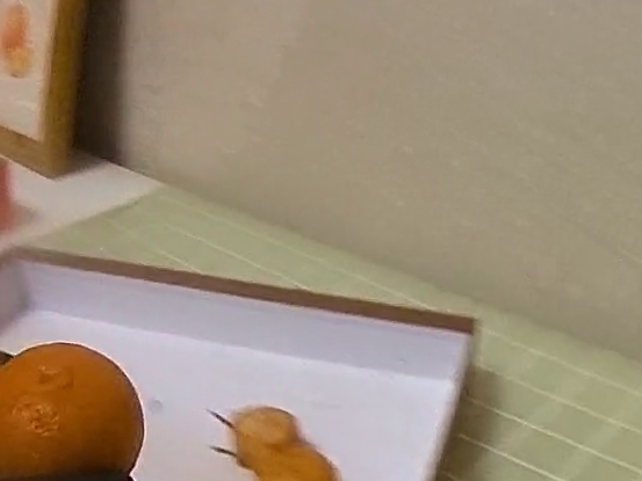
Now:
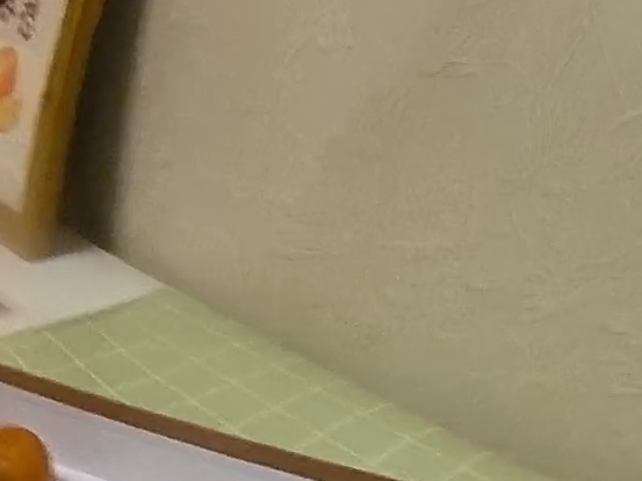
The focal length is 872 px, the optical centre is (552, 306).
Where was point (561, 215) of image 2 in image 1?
[462, 90]
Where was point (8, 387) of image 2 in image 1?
[48, 266]
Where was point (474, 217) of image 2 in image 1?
[399, 99]
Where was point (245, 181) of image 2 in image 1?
[223, 91]
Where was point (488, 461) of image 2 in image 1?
[421, 289]
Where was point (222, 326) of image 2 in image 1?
[213, 209]
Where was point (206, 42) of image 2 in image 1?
out of view
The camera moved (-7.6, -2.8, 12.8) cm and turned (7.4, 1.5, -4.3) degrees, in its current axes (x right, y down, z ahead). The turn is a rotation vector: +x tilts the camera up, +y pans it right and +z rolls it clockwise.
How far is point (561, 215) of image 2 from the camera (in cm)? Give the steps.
In image 1: (462, 90)
Lens distortion: small
Without the rotation = (462, 90) rotated by (-7.4, -1.5, 4.3) degrees = (453, 199)
Shift in x = 453 − 561 = -108 px
Pixels from centre = 453 − 552 = -99 px
Depth = (focal length × move right − pixels from centre × move ahead) ÷ shift = (872 × (-7.6) − (-99) × 12.8) ÷ (-108) = (-6627.2 − (-1267.2)) ÷ (-108) = -5360 ÷ (-108) = 49.6 cm
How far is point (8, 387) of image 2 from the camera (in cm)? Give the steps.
In image 1: (48, 266)
Lens distortion: too large to triangulate
Depth ≈ 37.7 cm
